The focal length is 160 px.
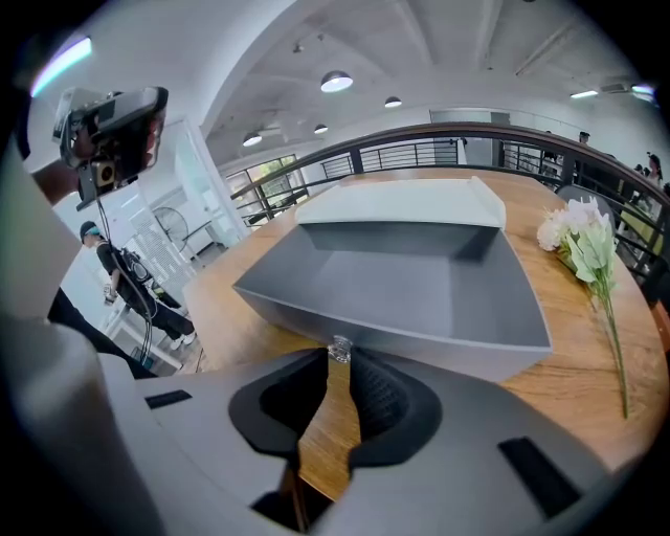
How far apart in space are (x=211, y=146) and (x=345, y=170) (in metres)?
5.859

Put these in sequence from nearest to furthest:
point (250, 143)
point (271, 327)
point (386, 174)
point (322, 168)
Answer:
point (271, 327)
point (386, 174)
point (250, 143)
point (322, 168)

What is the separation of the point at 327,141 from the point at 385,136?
302.96 inches

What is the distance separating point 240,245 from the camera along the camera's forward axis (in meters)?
0.487

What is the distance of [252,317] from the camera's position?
21.4cm

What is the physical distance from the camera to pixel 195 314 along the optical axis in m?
0.260

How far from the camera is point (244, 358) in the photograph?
6.41 inches

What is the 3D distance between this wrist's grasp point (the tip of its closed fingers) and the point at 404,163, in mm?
7743

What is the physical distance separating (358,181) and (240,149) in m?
5.896

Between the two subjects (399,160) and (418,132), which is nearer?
(418,132)

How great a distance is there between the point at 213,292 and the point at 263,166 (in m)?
7.405

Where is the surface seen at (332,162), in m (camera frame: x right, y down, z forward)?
(-0.277, -5.370, 7.187)

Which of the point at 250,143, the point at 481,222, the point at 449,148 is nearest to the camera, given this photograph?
the point at 481,222

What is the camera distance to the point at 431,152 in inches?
194.58

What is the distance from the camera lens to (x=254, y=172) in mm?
5461

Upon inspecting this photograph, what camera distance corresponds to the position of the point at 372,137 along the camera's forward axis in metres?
0.798

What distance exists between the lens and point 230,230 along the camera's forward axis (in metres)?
2.515

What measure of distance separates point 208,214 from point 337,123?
650.9cm

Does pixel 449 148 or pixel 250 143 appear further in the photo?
pixel 449 148

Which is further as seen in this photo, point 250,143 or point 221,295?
point 250,143

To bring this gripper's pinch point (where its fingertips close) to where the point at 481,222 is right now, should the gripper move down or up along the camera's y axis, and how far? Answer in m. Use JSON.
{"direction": "up", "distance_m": 0.097}

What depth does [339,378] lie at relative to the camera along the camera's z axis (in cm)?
12.8

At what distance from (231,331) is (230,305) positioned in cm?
6.6

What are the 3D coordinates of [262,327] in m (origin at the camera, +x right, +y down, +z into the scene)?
(-0.102, 0.080, 0.196)

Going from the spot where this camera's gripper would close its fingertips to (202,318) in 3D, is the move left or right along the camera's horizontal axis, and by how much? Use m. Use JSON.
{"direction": "left", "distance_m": 0.253}

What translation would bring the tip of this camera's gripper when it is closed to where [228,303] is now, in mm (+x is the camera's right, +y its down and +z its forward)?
(-196, 12, 151)

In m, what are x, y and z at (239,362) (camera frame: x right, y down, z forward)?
(-0.121, 0.116, 0.159)
